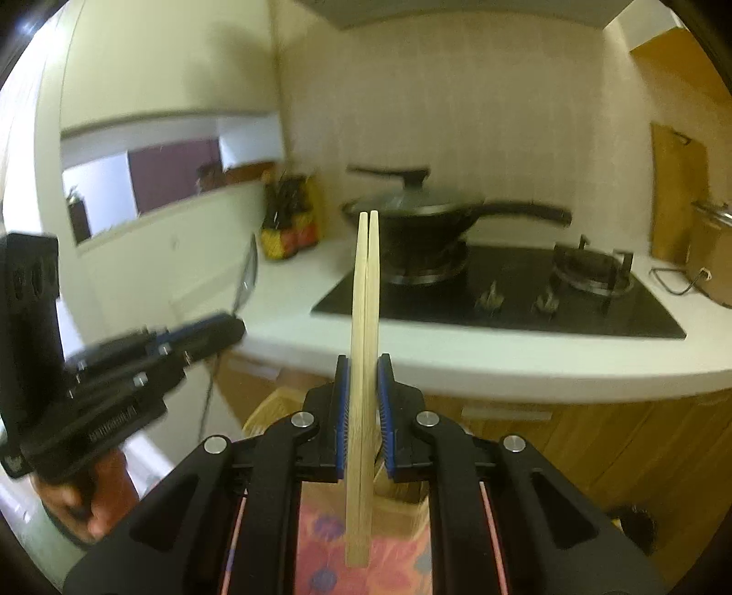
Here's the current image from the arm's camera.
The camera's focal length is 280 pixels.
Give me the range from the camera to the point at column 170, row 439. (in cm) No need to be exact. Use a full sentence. In camera coordinates, the point at column 170, row 439 has a depth of 53 centimetres.
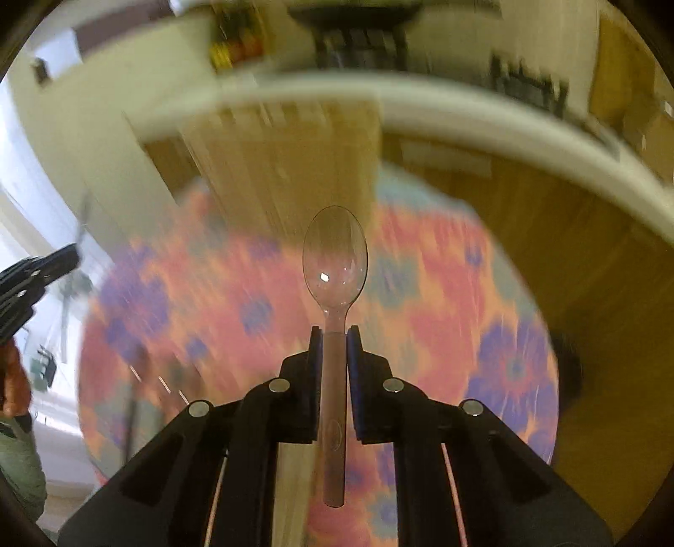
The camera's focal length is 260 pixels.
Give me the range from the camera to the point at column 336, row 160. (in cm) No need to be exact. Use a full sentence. In camera coordinates, the point at column 336, row 160 has a depth of 19 centimetres.
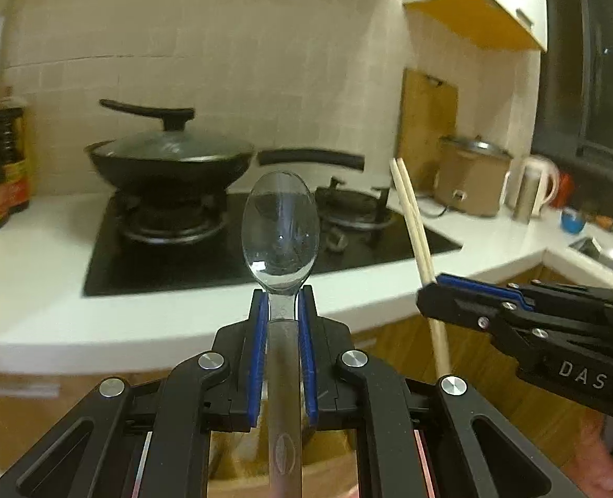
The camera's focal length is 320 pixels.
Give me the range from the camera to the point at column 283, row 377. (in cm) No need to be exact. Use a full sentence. In camera coordinates, the point at column 283, row 377 has a depth of 11 centimetres.
